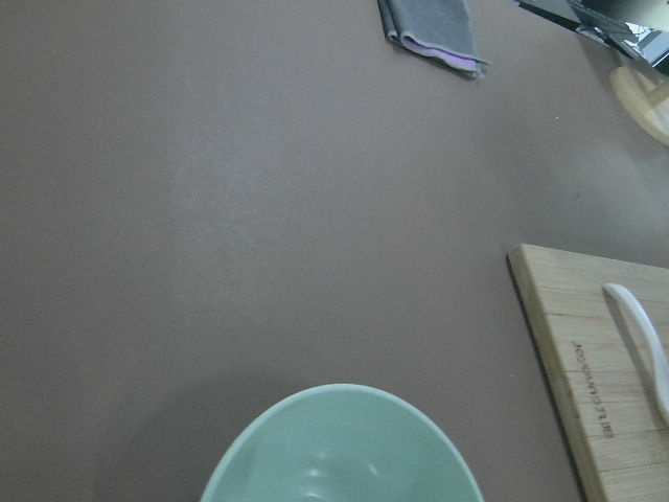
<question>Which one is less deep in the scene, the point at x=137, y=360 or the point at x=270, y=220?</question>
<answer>the point at x=137, y=360</answer>
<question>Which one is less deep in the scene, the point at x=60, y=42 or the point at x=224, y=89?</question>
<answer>the point at x=60, y=42</answer>
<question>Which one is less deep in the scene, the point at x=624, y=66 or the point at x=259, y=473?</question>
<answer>the point at x=259, y=473</answer>
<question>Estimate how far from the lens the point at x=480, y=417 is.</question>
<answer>about 12.4 in</answer>
